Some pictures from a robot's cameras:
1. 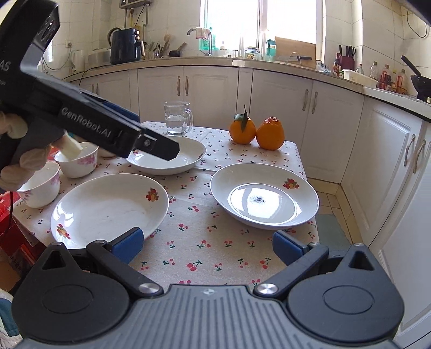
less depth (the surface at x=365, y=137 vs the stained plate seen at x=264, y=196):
the stained plate seen at x=264, y=196
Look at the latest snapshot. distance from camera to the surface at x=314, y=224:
0.291m
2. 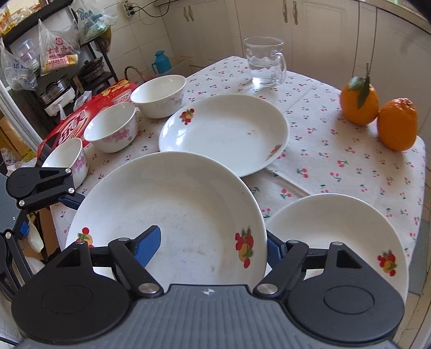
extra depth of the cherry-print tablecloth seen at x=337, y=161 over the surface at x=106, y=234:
0.080m
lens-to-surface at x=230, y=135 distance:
0.305m
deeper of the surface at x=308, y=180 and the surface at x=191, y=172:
the surface at x=308, y=180
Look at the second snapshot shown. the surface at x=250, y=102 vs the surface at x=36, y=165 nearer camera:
the surface at x=250, y=102
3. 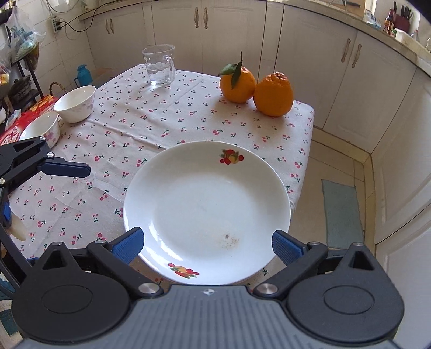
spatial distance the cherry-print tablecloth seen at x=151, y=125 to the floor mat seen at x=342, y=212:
0.965m
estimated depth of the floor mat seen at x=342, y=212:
0.854m
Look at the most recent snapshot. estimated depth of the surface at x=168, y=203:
0.251m
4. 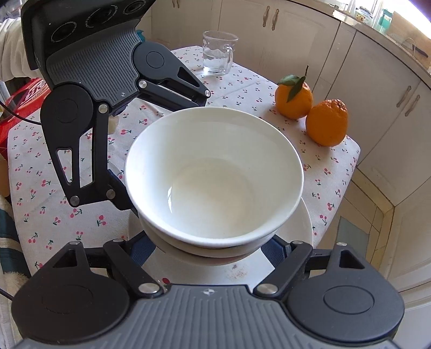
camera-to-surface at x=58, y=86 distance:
0.101m
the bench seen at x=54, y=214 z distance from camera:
0.207m
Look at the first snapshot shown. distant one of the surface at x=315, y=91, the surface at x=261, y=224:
the surface at x=315, y=91
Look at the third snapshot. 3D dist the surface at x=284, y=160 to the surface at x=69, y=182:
0.361m
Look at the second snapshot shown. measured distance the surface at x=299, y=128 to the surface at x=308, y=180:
0.105m
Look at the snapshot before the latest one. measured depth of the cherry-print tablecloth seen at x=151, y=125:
0.361m
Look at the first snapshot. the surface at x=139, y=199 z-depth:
0.316m
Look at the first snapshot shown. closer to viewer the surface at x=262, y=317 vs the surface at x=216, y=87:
the surface at x=262, y=317
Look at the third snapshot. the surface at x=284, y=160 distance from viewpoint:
0.312m
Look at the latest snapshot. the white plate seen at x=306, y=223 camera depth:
0.194m
